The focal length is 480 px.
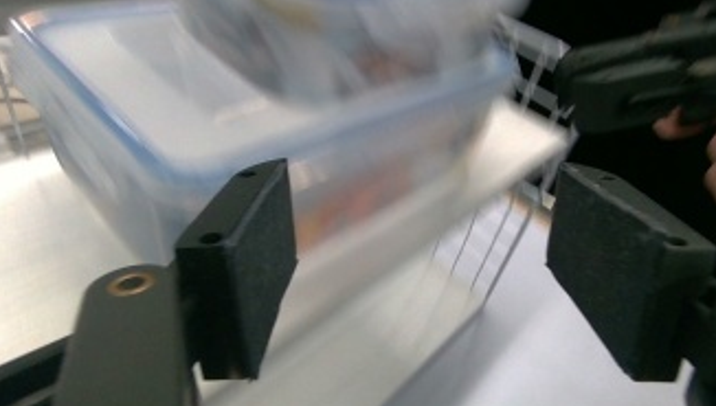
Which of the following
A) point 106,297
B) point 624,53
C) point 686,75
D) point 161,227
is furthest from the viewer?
point 624,53

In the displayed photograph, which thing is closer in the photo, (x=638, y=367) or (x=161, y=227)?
(x=638, y=367)

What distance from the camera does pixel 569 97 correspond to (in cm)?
18.4

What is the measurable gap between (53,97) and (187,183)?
7.5cm

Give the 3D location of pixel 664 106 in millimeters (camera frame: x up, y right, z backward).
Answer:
(38, 119, -177)

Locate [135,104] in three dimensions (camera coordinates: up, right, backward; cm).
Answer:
(3.3, -7.3, -16.3)

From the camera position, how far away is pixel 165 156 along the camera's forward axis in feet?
0.477

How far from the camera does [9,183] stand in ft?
0.714

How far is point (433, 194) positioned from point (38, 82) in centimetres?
17.8

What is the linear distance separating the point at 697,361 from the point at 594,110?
131mm

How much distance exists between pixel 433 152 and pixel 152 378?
19.4 cm

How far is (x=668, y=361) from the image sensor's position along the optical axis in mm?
80

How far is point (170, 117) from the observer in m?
0.161

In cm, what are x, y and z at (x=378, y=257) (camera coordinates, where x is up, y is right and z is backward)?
(-2.5, 1.0, -21.7)

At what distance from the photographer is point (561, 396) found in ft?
1.324

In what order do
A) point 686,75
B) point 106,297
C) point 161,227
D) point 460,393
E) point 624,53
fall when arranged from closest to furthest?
point 106,297 → point 161,227 → point 686,75 → point 624,53 → point 460,393

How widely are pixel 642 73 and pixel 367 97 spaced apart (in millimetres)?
105

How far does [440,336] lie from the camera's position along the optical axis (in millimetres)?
412

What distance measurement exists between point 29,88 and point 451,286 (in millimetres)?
366

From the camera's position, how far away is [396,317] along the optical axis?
0.421m

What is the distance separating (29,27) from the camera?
0.185m

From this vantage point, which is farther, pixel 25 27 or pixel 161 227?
pixel 25 27

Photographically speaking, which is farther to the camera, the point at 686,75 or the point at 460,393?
the point at 460,393
